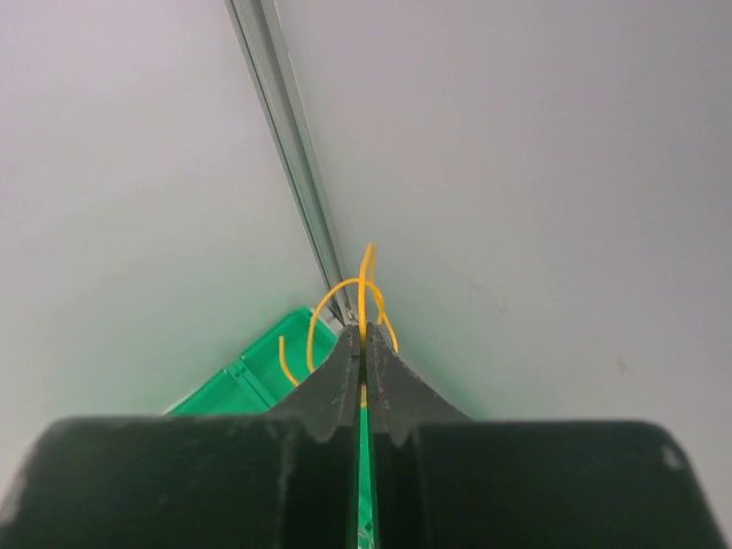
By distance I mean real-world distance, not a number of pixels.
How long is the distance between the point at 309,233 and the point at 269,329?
0.168 meters

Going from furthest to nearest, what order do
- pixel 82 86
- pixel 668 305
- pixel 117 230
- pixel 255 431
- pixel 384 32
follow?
pixel 117 230, pixel 82 86, pixel 384 32, pixel 668 305, pixel 255 431

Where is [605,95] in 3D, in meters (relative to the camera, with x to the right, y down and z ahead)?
(0.095, -0.074, 0.177)

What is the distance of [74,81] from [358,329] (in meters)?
0.345

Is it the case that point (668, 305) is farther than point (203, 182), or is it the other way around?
point (203, 182)

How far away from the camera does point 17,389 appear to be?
1.535 ft

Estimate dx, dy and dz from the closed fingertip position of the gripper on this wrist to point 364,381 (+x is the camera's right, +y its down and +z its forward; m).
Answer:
(0.001, 0.005, -0.048)

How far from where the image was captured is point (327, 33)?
0.318 metres

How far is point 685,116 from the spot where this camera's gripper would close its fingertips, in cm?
13.8

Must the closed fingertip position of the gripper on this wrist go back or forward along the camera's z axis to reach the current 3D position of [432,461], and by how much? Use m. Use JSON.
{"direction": "back", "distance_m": 0.118}

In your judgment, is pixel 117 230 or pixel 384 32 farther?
pixel 117 230

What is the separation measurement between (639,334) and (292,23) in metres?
0.331

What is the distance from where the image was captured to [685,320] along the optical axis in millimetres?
205

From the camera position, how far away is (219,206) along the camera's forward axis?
1.586 feet

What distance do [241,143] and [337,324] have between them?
33.0 centimetres

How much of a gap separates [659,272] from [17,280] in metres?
0.494

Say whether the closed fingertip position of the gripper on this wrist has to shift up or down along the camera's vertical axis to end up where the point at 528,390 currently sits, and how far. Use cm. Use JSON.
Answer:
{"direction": "down", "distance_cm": 7.5}

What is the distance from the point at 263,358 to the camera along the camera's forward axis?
0.632 m

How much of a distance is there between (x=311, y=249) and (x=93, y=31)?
0.344 metres

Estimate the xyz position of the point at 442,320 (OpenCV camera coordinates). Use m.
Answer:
(0.074, 0.040, 0.445)

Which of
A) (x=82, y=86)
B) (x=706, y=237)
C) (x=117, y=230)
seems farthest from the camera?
(x=117, y=230)

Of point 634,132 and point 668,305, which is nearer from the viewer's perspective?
point 634,132

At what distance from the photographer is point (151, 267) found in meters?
0.478

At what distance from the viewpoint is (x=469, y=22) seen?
213mm

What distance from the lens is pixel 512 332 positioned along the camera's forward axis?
0.342 m

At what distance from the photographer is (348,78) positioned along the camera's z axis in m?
0.329

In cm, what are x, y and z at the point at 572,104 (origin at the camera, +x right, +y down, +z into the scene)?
(8.8, -7.6, 19.1)
